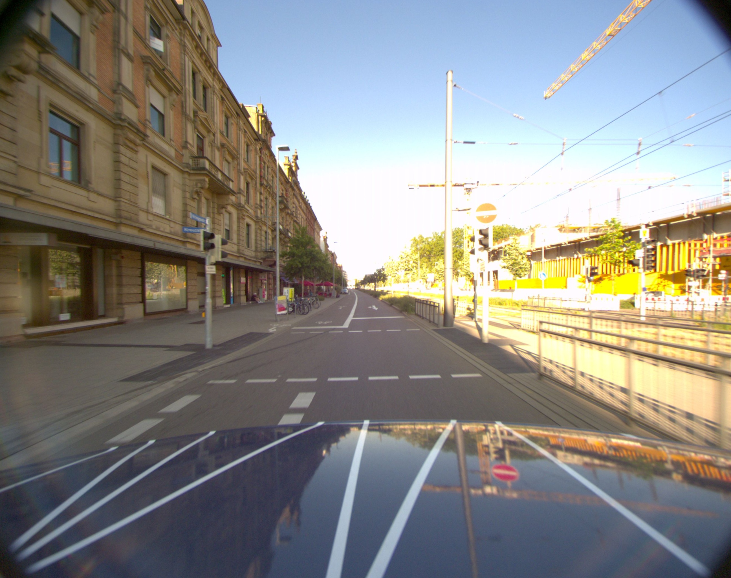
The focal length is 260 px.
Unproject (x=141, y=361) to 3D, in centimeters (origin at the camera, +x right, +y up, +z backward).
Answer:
(-535, -164, -609)

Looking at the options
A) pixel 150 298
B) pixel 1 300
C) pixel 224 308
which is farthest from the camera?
pixel 224 308

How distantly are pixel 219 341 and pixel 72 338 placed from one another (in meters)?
4.68

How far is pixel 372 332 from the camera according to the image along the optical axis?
8801 mm

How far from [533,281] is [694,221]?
1326cm

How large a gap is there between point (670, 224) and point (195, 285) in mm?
39931

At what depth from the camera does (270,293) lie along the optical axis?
29.2m

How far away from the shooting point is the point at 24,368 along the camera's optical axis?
5464 mm

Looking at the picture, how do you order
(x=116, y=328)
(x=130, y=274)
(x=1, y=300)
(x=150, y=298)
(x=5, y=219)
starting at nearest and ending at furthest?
(x=5, y=219) < (x=1, y=300) < (x=116, y=328) < (x=130, y=274) < (x=150, y=298)

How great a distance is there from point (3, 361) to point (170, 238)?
9.01 metres

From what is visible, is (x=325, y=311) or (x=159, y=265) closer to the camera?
(x=159, y=265)

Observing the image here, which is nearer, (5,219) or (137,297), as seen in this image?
(5,219)

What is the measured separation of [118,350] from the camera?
6.95 metres

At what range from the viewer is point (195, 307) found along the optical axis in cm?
1535

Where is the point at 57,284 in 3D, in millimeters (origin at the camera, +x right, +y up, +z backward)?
(-10474, 268, -8682)

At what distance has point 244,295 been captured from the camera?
22712 mm

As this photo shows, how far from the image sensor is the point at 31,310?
31.7 feet

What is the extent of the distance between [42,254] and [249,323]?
268 inches

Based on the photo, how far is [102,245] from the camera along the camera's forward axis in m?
8.71

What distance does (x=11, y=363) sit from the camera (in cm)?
573

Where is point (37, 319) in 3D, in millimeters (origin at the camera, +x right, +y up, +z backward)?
(-10326, -876, -8039)

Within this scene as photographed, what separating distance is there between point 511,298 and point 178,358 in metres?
23.5

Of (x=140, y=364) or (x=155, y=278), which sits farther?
(x=155, y=278)
